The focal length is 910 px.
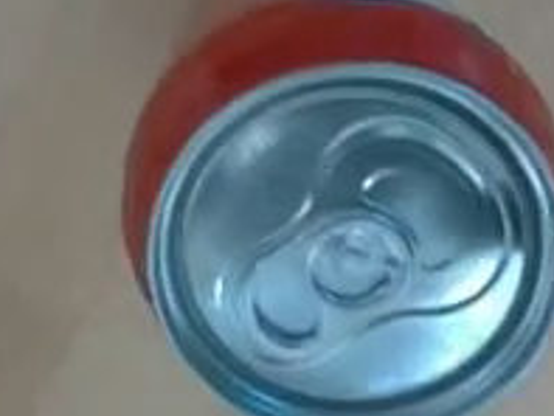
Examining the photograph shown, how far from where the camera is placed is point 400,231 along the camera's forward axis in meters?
0.120

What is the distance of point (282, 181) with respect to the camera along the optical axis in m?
0.118

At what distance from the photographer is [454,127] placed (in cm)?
11.5

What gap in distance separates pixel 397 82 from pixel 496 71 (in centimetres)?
1.6

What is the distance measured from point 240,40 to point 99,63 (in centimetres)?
11.4

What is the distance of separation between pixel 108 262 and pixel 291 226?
0.141m

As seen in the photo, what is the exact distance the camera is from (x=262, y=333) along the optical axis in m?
0.124

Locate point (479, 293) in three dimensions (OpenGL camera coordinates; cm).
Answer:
(2.5, -1.1, -12.3)

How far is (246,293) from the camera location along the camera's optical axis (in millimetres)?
122

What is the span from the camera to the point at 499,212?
0.393 ft

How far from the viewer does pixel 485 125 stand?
115mm

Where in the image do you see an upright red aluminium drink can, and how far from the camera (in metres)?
(350, 243), 0.120 metres

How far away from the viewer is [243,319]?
123mm

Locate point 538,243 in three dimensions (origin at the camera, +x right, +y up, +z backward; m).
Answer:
(0.032, -0.004, -0.121)

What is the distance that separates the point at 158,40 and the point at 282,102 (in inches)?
4.79
